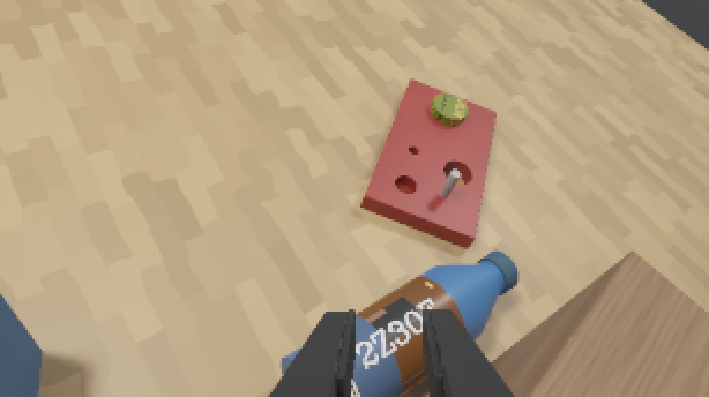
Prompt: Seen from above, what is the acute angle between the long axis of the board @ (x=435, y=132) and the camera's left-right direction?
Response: 72°

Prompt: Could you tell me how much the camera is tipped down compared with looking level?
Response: 53°

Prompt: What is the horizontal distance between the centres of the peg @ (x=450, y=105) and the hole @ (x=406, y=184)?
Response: 4 inches

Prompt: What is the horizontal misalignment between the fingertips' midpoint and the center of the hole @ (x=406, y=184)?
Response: 8 inches

